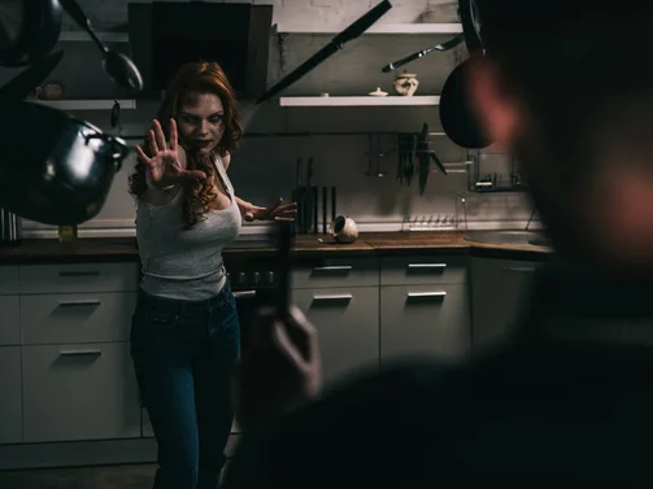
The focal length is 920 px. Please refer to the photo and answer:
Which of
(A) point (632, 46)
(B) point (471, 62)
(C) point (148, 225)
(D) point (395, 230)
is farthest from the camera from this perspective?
(D) point (395, 230)

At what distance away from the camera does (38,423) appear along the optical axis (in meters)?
3.72

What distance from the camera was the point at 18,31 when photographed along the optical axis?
0.55 metres

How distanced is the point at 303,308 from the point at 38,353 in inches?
42.9

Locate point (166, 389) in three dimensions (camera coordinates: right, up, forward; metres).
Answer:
(-0.39, -0.36, 2.23)

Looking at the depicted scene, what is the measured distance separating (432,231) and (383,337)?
841 millimetres

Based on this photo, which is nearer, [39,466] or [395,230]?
[39,466]

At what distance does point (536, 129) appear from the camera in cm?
34

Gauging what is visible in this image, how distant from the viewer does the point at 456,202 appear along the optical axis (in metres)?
4.59

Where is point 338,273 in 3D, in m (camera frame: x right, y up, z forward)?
(0.05, -0.12, 3.84)

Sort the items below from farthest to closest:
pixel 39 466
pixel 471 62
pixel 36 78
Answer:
pixel 39 466 → pixel 471 62 → pixel 36 78

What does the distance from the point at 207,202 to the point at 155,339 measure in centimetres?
36

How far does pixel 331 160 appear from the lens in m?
4.47

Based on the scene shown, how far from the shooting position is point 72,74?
4.17 metres

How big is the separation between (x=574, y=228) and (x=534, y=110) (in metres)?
0.05

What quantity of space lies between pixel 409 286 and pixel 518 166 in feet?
11.7

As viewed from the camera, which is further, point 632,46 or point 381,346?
point 381,346

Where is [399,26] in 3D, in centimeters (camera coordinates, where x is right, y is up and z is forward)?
(33, 98, 412)

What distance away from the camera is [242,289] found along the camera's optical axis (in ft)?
12.2

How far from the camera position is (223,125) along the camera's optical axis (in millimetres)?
2469

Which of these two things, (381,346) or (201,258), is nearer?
(201,258)

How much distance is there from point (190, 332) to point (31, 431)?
1756 millimetres

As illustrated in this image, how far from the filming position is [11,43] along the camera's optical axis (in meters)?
0.55
